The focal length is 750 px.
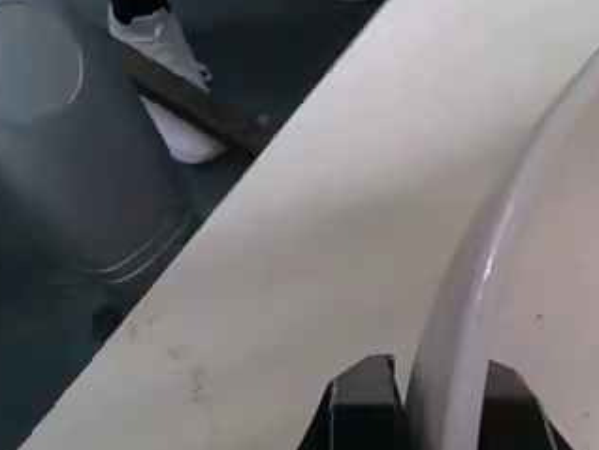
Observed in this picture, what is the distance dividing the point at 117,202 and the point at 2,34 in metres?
0.090

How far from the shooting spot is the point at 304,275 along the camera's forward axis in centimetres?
23.2

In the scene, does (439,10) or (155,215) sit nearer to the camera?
(439,10)

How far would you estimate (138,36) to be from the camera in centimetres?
100.0

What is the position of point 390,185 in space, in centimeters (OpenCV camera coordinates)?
(3.1, -1.3, 24.9)

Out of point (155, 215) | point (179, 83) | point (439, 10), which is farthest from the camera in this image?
point (179, 83)

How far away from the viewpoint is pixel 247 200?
24.3 centimetres

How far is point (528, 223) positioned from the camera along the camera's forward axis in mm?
72

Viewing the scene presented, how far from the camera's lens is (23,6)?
0.362m

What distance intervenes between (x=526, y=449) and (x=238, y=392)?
0.153 meters

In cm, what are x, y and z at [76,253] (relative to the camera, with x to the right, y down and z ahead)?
(-11.7, 1.6, 41.0)

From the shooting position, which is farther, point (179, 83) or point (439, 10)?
point (179, 83)

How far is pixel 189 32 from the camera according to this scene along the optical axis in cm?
110.0

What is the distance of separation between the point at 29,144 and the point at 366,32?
6.75 inches

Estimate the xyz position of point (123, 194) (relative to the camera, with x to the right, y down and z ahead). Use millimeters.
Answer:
(-88, -14, 393)

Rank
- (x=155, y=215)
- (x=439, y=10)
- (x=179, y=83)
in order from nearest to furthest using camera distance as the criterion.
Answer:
(x=439, y=10), (x=155, y=215), (x=179, y=83)

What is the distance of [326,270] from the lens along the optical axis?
23.3 cm

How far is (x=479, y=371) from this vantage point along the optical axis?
0.218ft

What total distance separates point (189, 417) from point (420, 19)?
169 millimetres

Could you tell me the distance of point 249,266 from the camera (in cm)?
23.2

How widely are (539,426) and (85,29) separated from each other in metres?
0.350
